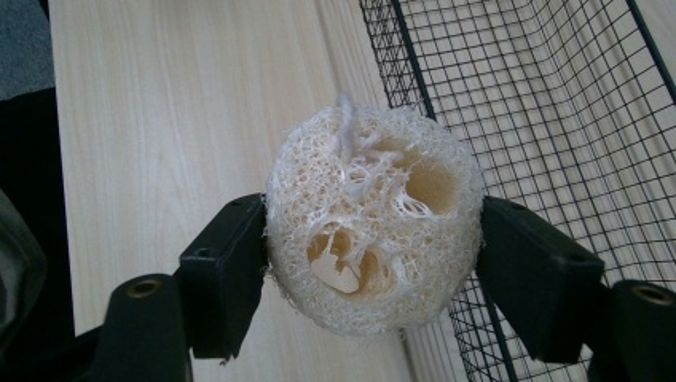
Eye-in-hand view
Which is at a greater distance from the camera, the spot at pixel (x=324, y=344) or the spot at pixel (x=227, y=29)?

The spot at pixel (x=227, y=29) lies farther out.

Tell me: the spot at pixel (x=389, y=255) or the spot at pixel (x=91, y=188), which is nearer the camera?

I'd say the spot at pixel (x=389, y=255).

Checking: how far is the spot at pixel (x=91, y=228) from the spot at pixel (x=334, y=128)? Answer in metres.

approx 0.230 m

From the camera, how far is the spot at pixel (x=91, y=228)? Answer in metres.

About 0.239 m.

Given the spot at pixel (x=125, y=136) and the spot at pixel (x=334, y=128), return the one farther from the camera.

The more distant is the spot at pixel (x=125, y=136).

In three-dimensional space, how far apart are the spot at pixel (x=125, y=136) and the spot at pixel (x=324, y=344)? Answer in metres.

I get 0.208 m.

